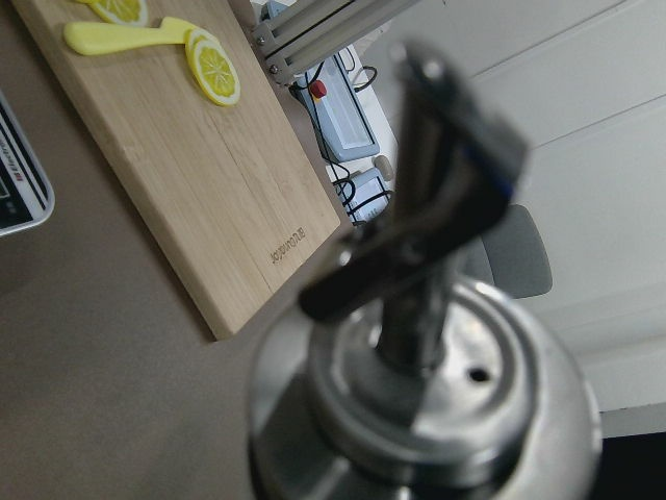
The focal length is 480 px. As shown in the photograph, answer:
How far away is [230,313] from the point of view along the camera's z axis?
0.349 m

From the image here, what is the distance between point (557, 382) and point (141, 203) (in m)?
0.275

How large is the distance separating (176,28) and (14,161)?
202mm

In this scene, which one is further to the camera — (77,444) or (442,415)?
(77,444)

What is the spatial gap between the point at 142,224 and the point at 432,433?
26.0cm

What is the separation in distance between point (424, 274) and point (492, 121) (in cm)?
4.1

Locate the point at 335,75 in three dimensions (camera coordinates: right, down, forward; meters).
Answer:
(0.003, -0.338, 0.941)

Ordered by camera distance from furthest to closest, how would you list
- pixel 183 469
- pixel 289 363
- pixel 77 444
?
pixel 183 469 → pixel 77 444 → pixel 289 363

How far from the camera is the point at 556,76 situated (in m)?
2.120

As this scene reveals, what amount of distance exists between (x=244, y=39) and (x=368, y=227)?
430mm

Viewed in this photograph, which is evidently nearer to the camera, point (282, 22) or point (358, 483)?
point (358, 483)

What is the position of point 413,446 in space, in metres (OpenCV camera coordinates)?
(0.022, 0.054, 0.131)

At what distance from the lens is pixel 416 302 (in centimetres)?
13.2

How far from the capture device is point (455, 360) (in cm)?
15.0

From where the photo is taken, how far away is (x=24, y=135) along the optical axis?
0.836 ft

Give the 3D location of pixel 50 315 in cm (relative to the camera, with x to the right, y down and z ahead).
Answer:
(-15.1, 3.5, 25.6)

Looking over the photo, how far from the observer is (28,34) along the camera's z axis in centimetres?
30.0

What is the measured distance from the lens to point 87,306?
27.5cm

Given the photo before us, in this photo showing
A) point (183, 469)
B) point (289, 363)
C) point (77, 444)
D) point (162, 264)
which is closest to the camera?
point (289, 363)

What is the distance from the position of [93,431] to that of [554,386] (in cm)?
22.9

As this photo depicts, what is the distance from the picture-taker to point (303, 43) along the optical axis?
524 mm

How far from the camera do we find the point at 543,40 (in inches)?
82.52

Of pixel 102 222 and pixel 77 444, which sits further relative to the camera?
pixel 102 222
